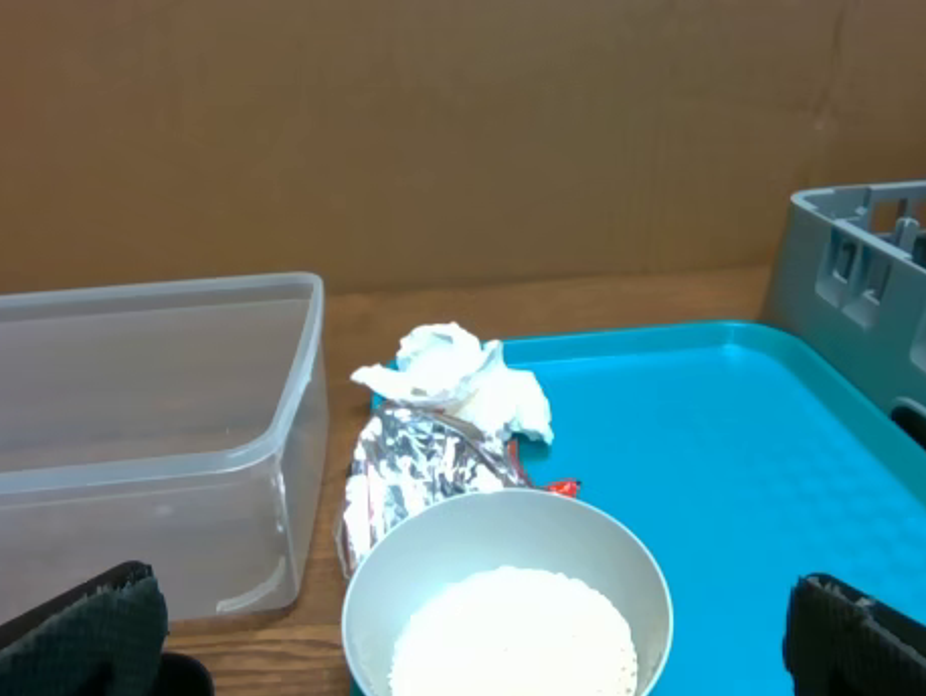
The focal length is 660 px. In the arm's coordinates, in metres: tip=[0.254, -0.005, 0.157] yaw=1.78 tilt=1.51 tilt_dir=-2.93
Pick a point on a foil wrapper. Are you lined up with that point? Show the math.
Foil wrapper: pixel (427, 458)
Going straight down, the gripper lands: below the picture
Gap right in the picture ≈ -0.028 m
Gap up in the picture ≈ 0.195 m
Picture right, in the arm's axes = (cos(yaw), sin(yaw)) = (cos(1.78), sin(1.78)) = (-0.208, 0.978)
Picture up, in the arm's axes = (-sin(yaw), cos(yaw)) = (-0.978, -0.208)
Move = gap right × picture right + gap up × picture up = -0.028 × (-0.208, 0.978) + 0.195 × (-0.978, -0.208) = (-0.185, -0.068) m
New position = tip + move = (0.254, -0.005) + (-0.185, -0.068) = (0.069, -0.073) m
Distance to move = √((-0.185)² + (-0.068)²) = 0.197 m
Lined up (within 0.02 m)? 0.197 ≥ 0.02, so no
